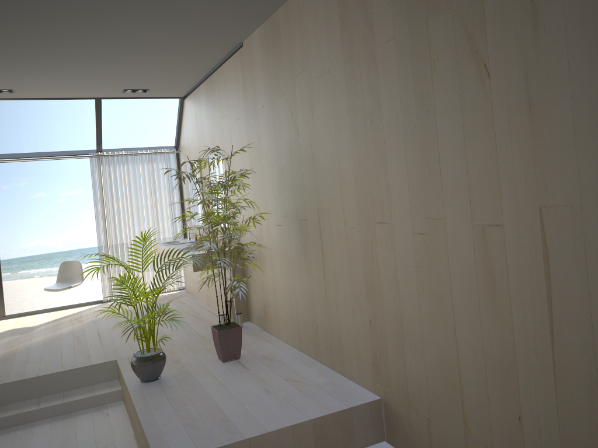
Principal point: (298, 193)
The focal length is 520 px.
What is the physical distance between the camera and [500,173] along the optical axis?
2.18 metres

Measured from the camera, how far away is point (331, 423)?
3.02 meters

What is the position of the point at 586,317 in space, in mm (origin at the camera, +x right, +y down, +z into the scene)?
(1041, 451, 1871)

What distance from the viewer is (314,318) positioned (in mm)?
3954

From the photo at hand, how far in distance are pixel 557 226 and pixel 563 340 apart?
44cm

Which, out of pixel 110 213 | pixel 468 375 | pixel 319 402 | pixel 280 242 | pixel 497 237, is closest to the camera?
pixel 497 237

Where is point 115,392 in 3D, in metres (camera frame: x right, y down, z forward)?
(-1.49, 1.63, 4.21)

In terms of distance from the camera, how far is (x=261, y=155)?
15.3ft

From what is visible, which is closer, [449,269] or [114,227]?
[449,269]

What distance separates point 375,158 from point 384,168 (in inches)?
4.1

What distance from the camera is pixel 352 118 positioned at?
321cm

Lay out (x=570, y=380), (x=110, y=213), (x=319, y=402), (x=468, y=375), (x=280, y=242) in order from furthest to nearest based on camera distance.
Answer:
(x=110, y=213)
(x=280, y=242)
(x=319, y=402)
(x=468, y=375)
(x=570, y=380)

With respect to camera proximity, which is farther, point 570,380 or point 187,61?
point 187,61

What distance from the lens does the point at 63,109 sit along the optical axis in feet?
54.2

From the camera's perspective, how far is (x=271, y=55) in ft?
14.0

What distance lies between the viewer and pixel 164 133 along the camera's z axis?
1735 centimetres

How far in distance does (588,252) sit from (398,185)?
3.71ft

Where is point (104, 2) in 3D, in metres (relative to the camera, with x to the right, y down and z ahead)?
(-1.36, -1.34, 3.61)

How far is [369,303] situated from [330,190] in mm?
812

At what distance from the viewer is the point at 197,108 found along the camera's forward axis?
21.5 feet

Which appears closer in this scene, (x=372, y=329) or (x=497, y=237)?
(x=497, y=237)

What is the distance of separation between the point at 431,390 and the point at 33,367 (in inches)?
138

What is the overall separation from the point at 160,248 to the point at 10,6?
153 inches
